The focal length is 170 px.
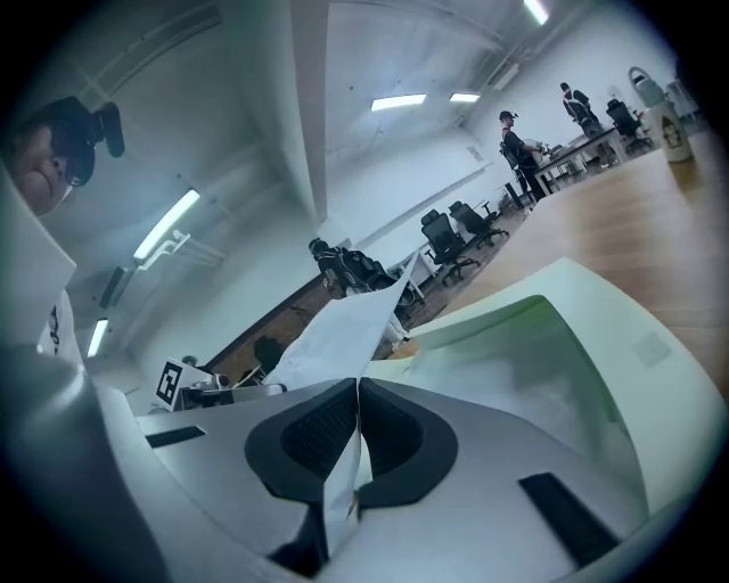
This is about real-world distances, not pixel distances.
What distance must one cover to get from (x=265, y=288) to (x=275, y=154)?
211.3cm

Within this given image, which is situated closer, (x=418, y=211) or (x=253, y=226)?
(x=253, y=226)

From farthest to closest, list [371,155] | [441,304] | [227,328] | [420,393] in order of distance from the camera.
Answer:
[371,155] → [227,328] → [441,304] → [420,393]

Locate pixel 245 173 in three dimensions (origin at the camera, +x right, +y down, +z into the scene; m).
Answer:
(-1.722, -1.766, 1.959)

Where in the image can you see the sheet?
(336,336)

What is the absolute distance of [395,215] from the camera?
313.4cm

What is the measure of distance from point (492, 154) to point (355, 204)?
178.28 inches

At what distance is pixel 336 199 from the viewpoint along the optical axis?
2965 mm

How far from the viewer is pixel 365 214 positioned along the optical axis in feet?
9.98

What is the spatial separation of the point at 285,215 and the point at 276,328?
2.05 metres

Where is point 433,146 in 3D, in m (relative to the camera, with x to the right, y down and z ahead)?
(1.789, -3.653, 3.339)

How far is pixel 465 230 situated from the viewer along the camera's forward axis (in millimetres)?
3233

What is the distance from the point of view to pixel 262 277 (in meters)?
2.77

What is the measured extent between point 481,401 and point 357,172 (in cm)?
383.7

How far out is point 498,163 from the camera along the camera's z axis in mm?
3454

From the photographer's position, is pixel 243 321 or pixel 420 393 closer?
pixel 420 393

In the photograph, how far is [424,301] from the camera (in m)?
2.60

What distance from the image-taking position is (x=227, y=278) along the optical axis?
8.685ft
